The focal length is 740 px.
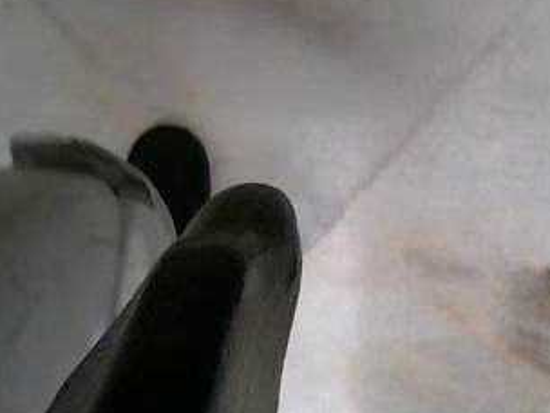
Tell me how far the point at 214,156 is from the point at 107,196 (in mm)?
388

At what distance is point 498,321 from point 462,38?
256 mm

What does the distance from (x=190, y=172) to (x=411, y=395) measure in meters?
0.275

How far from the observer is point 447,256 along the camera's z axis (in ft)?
2.099

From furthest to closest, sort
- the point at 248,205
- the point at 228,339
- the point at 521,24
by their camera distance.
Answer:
the point at 521,24
the point at 248,205
the point at 228,339

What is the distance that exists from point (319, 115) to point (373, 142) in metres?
0.053

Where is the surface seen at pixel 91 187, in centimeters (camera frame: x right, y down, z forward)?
(-5.6, -0.6, 23.8)

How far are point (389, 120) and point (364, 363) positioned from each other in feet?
0.704

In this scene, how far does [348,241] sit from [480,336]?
0.148 meters

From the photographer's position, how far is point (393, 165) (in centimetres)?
63.4

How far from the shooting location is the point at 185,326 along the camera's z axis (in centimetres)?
6.6

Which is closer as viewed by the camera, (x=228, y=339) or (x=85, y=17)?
(x=228, y=339)

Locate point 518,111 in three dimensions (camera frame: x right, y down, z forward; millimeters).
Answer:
(219, -85, 629)

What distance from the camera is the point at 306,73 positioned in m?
0.627

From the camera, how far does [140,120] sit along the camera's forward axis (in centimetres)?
63.1

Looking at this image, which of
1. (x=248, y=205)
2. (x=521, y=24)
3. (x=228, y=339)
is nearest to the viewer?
(x=228, y=339)

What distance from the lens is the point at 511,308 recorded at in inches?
25.30

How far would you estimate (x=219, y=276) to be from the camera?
7.1 centimetres

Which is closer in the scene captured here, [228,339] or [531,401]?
[228,339]

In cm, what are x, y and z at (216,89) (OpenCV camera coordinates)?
(-4.8, -10.0, 62.8)

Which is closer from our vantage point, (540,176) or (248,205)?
(248,205)

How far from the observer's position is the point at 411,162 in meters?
0.633

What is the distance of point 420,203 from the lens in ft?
2.088
